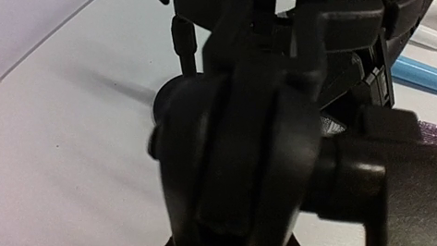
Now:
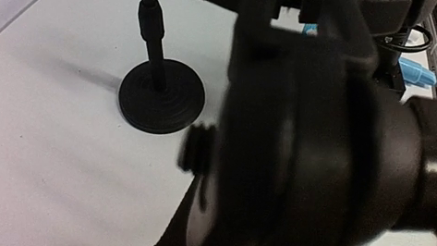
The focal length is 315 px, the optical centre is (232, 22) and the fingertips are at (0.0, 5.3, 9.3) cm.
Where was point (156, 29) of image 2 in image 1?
[189, 43]
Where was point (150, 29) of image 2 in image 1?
[182, 43]
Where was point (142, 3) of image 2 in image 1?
[175, 18]
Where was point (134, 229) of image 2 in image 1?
[154, 232]
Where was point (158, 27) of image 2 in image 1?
[191, 42]
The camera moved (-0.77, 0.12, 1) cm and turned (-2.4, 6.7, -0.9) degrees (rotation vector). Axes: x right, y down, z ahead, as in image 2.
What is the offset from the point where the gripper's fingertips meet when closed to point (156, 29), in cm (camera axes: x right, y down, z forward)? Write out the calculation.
Match in image 1: (189, 43)
Lens distortion: small
With the camera's turn undone = (189, 43) rotated by (2.4, -6.7, 0.9) degrees = (151, 29)
Disparity in x = 151 - 156 = -5 px, too small to triangulate
Estimated depth ≈ 30.5 cm
Right of the camera = (x - centre x) * depth / focal length = (156 - 232) * 30.5 / 315 = -7.4 cm
Down from the camera = (y - centre y) * depth / focal length = (29 - 22) * 30.5 / 315 = 0.7 cm
Offset = (right, down, depth) - fingertips = (-7.4, 0.7, 30.5) - (0.0, 5.3, 9.3) = (-7.4, -4.6, 21.2) cm
Between the fingers? no
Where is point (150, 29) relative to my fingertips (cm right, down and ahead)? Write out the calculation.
Match in image 1: (182, 43)
Lens distortion: small
With the camera's turn undone = (182, 43) rotated by (2.4, -6.7, 0.9) degrees = (143, 29)
Disparity in x = 143 - 150 = -7 px, too small to triangulate
Estimated depth ≈ 30.3 cm
Right of the camera ≈ -8.1 cm
Down from the camera ≈ 0.7 cm
Offset = (right, down, depth) - fingertips = (-8.1, 0.7, 30.3) - (0.0, 5.3, 9.3) = (-8.1, -4.6, 21.0) cm
Between the fingers? no
